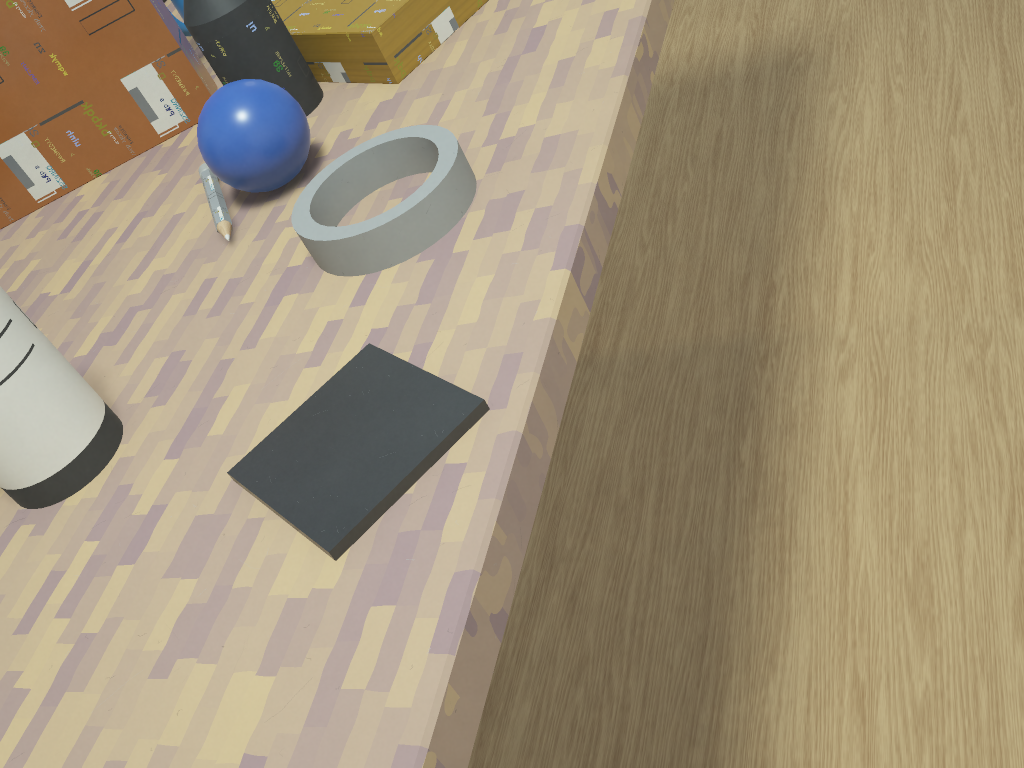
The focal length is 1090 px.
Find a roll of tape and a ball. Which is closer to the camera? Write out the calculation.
Roll of tape: pixel (396, 225), depth ≈ 54.1 cm
Ball: pixel (253, 135), depth ≈ 62.8 cm
Comparison: 54.1 < 62.8
Answer: roll of tape
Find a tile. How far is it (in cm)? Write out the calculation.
Pixel: (356, 447)
Opposite edges: (280, 517), (428, 372)
Span in the image = √((428 - 280)² + (517 - 372)²) = 207 px
Physical span ≈ 8.7 cm
Distance = focal length · physical span / span in the image = 1090 · 8.7 / 207 = 45.8 cm
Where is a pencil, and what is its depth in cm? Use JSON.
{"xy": [216, 202], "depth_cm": 67.3}
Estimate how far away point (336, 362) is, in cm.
51.3
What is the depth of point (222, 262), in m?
0.634
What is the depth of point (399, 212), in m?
0.541
